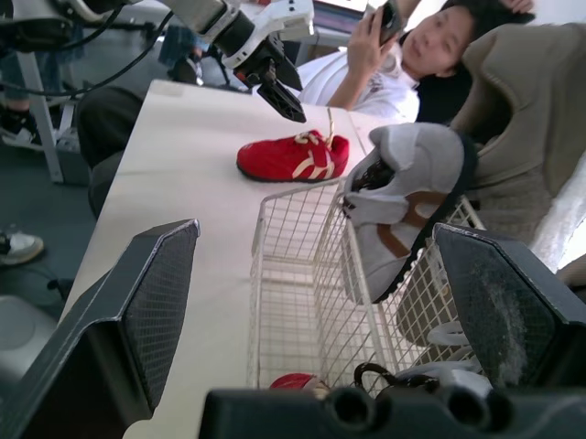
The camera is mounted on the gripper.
(1) Would you mind estimating how wide the small shoe at 302,157 is? Use inches. Format: JSON
Solution: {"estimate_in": 2.5}
(2) How much length does the small shoe at 302,157 have? Use inches. Format: JSON
Solution: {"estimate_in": 6.5}
(3) Between the small shoe at 302,157 and the white shoe at 409,182, how far is it? Use inches. Format: JSON
Solution: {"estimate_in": 11.2}
(4) the depth at the white shoe at 409,182? Use inches. Format: JSON
Solution: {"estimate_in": 9.5}
